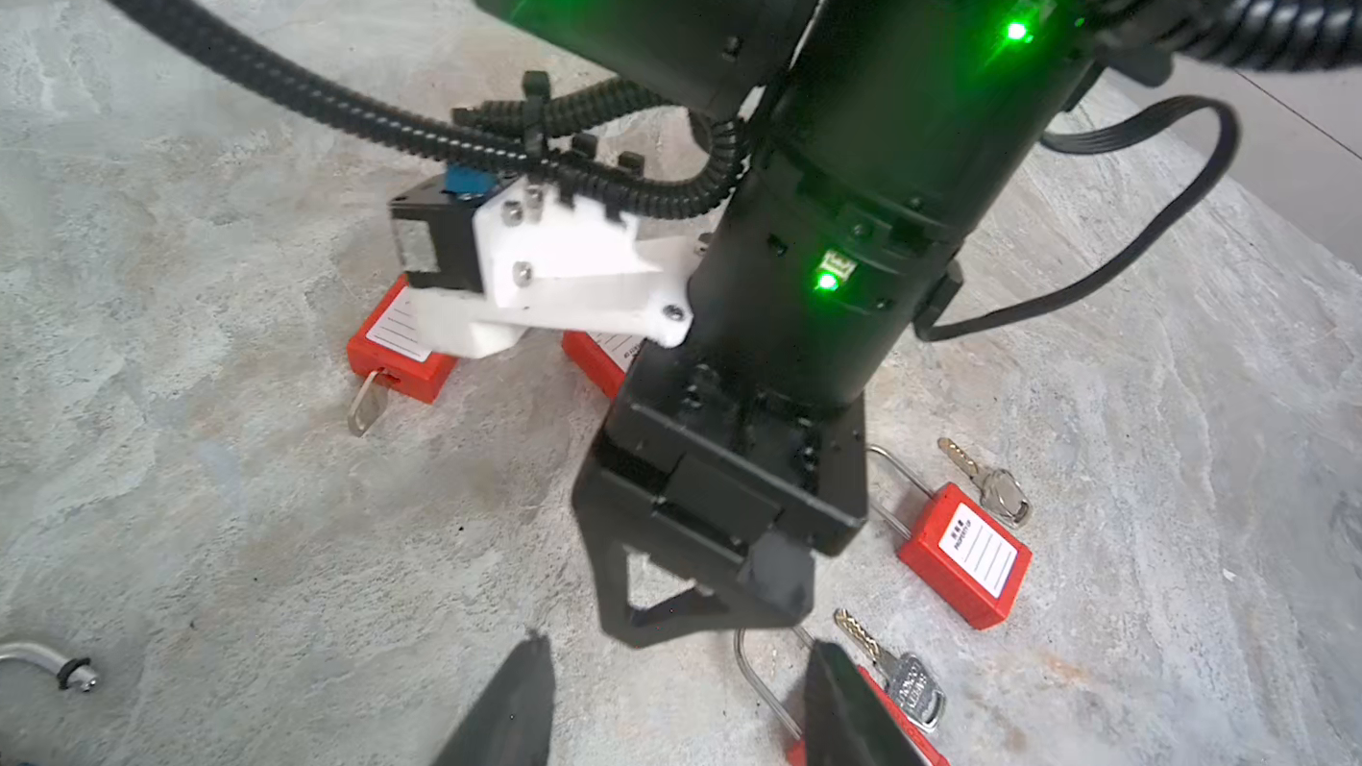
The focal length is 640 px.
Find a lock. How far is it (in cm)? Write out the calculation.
Location: (961, 552)
Edge pixels: (907, 565), (969, 496)
Size in the image = √((969 − 907)² + (565 − 496)²) = 93 px
Physical size ≈ 4.2 cm
Distance = focal length × physical size ÷ size in the image = 640 × 4.2 ÷ 93 = 28.9 cm
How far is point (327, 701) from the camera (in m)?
0.219
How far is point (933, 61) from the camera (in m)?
0.122
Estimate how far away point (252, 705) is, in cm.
21.4
